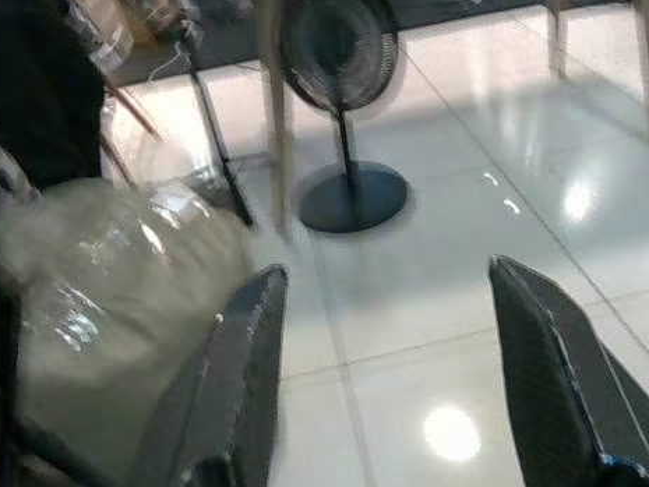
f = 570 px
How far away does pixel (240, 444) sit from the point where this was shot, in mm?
Looks like 70 mm.
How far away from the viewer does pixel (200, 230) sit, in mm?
Roughly 948 mm from the viewpoint.
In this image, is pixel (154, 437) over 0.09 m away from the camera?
no
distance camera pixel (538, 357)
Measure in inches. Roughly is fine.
Maybe 3 in.
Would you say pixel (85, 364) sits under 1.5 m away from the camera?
yes
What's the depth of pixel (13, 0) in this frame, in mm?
It's roughly 996 mm from the lens.
